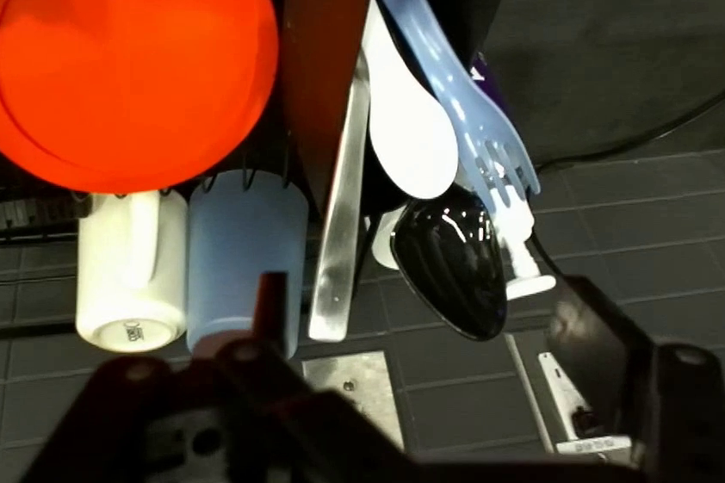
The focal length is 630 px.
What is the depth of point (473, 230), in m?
0.297
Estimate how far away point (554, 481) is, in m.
0.090
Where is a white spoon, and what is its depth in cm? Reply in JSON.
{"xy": [414, 143], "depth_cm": 26.5}
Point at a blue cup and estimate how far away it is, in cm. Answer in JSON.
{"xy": [250, 223], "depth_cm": 41.8}
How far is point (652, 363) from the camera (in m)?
0.120
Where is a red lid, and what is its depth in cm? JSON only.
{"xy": [120, 57], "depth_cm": 31.7}
